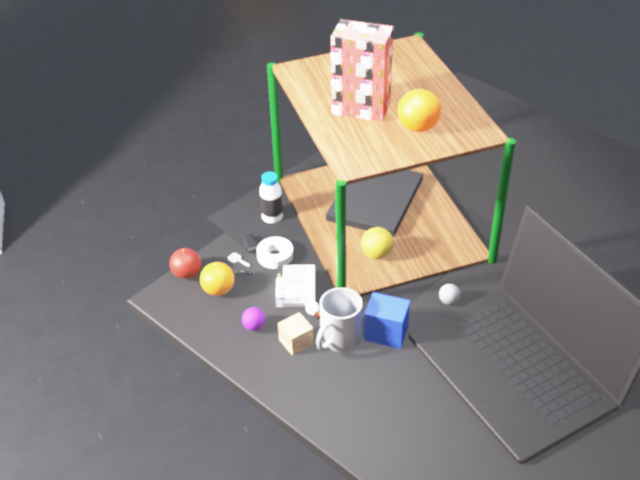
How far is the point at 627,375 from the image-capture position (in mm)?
1473

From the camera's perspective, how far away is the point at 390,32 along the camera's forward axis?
5.088ft

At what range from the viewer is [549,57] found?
3.563 m

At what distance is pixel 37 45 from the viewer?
371.9cm

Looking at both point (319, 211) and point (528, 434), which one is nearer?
point (528, 434)

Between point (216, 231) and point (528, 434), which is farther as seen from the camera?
point (216, 231)

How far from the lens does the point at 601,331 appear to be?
1.501 m

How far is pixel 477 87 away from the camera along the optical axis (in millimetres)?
2237

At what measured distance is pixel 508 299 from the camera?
1.689 metres

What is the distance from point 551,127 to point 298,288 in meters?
0.799

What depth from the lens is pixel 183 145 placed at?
10.462 feet

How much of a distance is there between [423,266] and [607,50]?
2217 millimetres

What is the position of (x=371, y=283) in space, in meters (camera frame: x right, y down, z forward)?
(0.100, 0.084, 1.730)

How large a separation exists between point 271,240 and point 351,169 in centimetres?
34.0

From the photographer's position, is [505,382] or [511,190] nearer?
[505,382]

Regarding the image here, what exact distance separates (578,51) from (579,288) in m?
2.310

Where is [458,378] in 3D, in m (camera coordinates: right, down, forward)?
(0.241, 0.241, 1.554)
